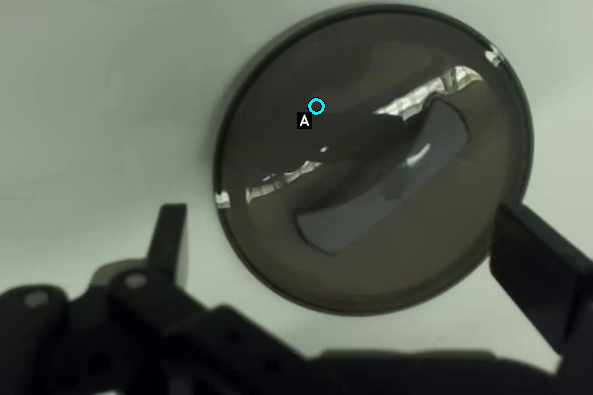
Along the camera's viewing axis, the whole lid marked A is 19.8 cm out.
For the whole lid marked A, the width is 11.7 cm.
